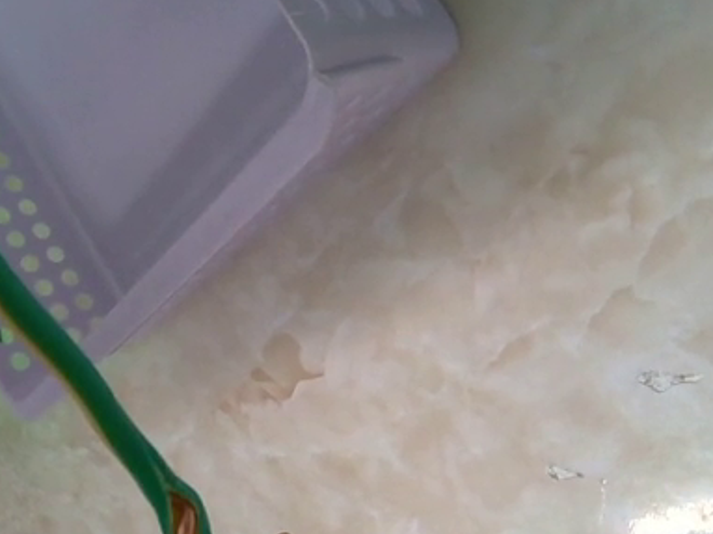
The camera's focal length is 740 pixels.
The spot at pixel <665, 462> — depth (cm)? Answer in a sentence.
From where the picture was taken, the spot at pixel <665, 462> is about 24 centimetres away.

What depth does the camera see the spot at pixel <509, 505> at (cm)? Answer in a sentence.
The camera is separated from the spot at pixel <509, 505> by 28 centimetres.

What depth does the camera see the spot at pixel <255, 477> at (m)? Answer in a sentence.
The spot at pixel <255, 477> has a depth from the camera of 0.36 metres.

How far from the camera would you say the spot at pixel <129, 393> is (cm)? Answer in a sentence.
The spot at pixel <129, 393> has a depth from the camera of 41 centimetres.

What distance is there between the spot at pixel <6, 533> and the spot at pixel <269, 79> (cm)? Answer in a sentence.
The spot at pixel <6, 533> and the spot at pixel <269, 79> sit about 54 centimetres from each other.

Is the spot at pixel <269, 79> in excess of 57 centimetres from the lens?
no

